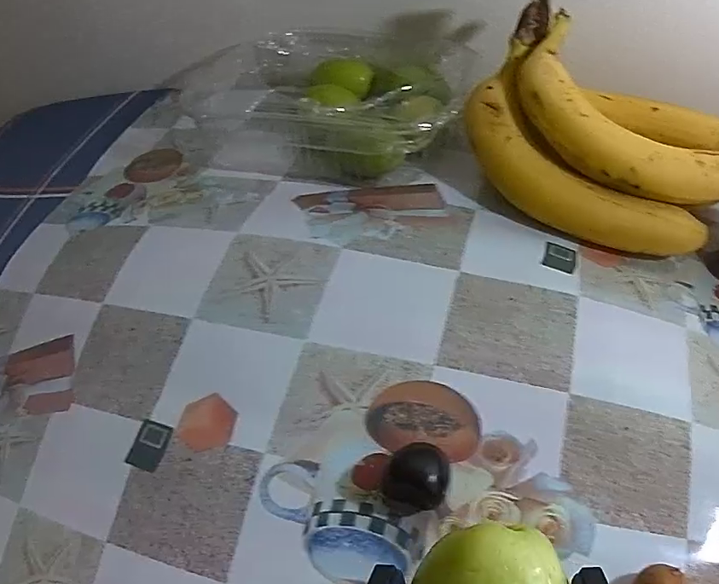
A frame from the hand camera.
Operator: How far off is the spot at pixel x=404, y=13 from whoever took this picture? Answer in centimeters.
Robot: 38.0 centimeters
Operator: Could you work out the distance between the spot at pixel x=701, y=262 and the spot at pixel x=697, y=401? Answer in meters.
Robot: 0.116 meters
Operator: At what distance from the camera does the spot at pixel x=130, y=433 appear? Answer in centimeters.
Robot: 24.0 centimeters
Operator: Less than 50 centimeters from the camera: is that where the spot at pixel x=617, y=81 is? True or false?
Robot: true
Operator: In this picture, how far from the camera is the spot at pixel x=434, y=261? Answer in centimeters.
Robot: 29.1 centimeters
